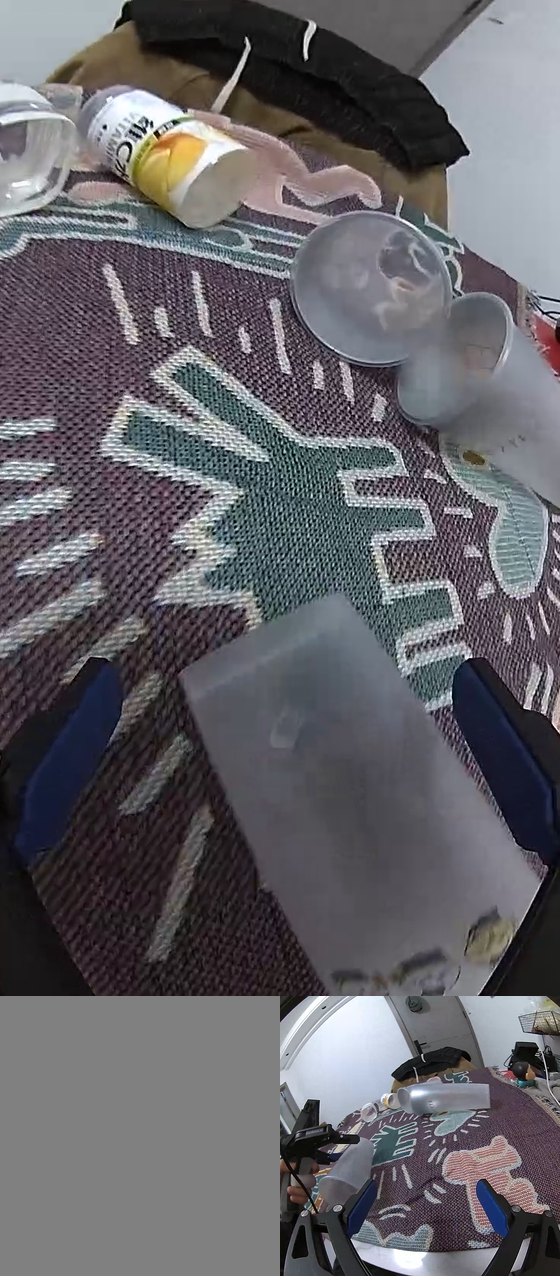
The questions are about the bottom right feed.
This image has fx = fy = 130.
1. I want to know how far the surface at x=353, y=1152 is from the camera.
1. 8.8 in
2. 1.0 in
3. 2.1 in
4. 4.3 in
1.
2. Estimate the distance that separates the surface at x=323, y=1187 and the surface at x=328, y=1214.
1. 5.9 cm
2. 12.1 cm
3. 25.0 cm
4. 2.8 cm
2.
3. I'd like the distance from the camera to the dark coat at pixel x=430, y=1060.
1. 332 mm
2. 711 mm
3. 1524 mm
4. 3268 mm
2.
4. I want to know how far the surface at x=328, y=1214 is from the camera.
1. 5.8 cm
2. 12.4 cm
1.
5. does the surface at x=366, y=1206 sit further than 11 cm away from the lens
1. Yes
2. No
2.
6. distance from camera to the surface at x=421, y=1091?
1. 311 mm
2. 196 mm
1.
